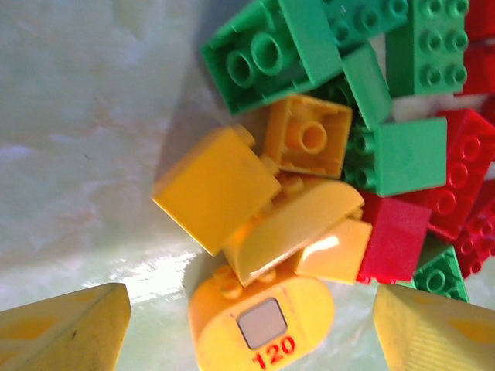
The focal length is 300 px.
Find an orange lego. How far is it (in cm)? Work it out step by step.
Position in the image: (308, 131)
Edge pixels: (267, 127), (346, 143)
Size in pixels = sqrt((346 - 267)^2 + (143 - 127)^2) = 81 px
Actual size: about 3.6 cm
Distance from the camera = focal length * actual size / size in pixels = 300 * 3.6 / 81 = 13.3 cm
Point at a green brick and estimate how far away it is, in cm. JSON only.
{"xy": [425, 49], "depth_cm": 14.4}
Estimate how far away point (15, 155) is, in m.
0.12
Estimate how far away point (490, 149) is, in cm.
16.4
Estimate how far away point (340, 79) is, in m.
0.13
